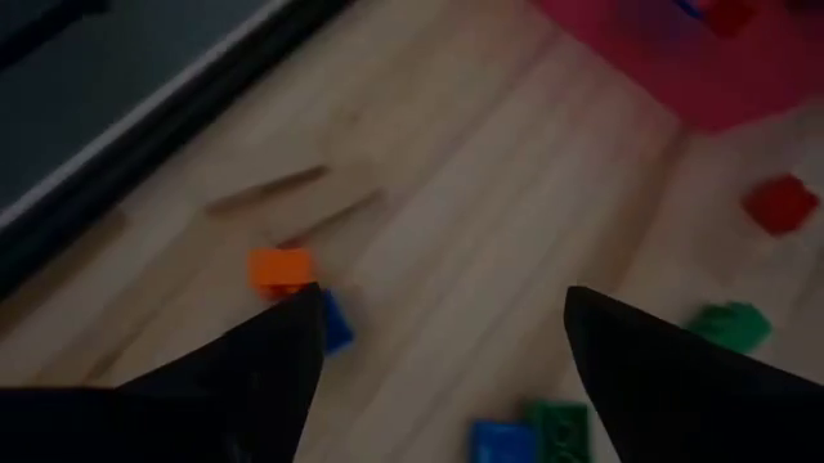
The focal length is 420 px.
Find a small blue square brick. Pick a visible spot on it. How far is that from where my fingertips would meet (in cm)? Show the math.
Where the fingertips would meet: at (453, 308), depth ≈ 11.0 cm
Small blue square brick: at (505, 443), depth ≈ 22.3 cm
Ahead = object depth − fingertip depth = 22.3 − 11.0 = 11.3 cm
Right of the fingertips ≈ 3.9 cm
Down from the fingertips ≈ 9.3 cm
Straight-line distance = √(ahead² + right² + down²) = √(11.3² + 3.9² + 9.3²) = 15.1 cm
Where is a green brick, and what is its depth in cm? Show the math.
Position in the image: (559, 418)
Opposite edges: (537, 432), (589, 432)
Size in pixels = 589 − 537 = 52 px
Actual size ≈ 3.0 cm
Depth = focal length × actual size ÷ size in pixels = 420 × 3.0 ÷ 52 = 24.2 cm
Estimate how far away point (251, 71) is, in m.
0.273
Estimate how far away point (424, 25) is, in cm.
30.9
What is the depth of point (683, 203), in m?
0.300
